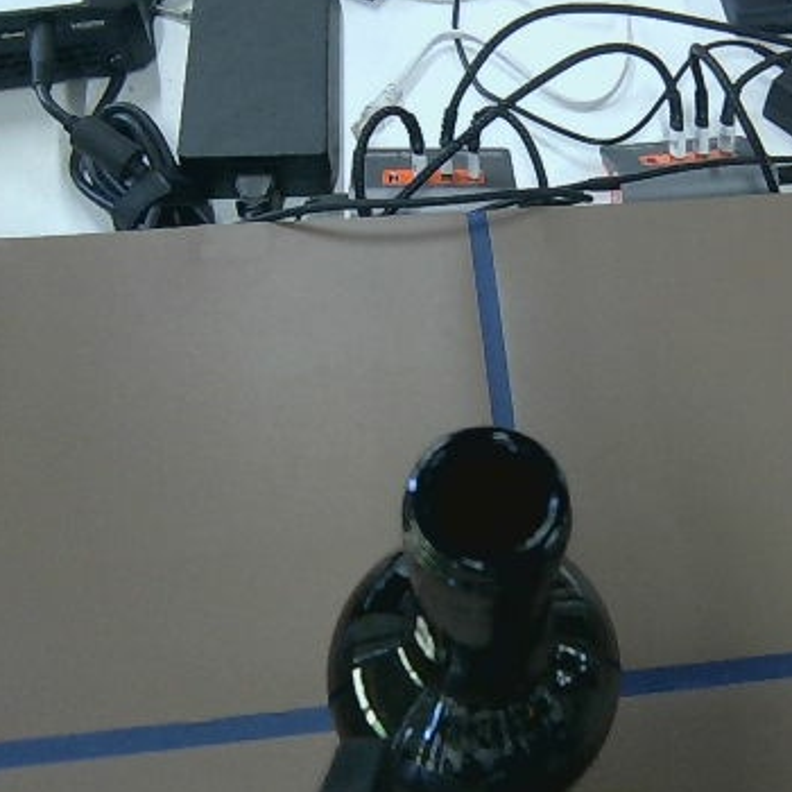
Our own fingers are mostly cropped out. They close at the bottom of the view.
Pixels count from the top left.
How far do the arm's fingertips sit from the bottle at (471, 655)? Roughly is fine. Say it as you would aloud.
five centimetres
